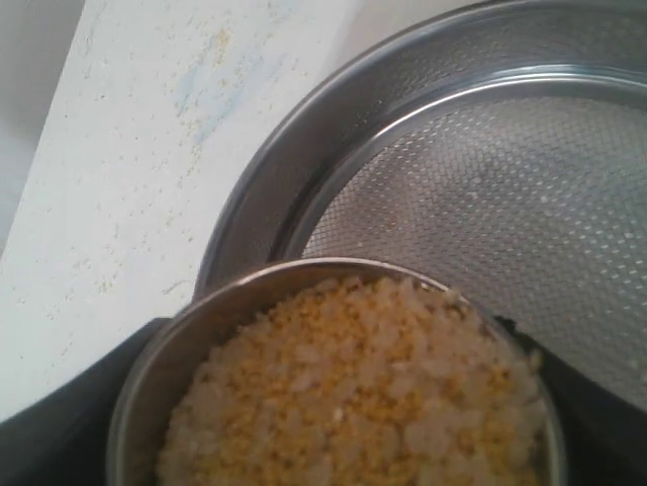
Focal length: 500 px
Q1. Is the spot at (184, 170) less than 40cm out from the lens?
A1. yes

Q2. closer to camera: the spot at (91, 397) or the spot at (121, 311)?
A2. spot at (91, 397)

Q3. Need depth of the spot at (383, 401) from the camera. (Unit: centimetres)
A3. 8.0

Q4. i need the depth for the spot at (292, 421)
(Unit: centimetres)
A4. 7.5

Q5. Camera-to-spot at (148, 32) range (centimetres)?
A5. 35.8

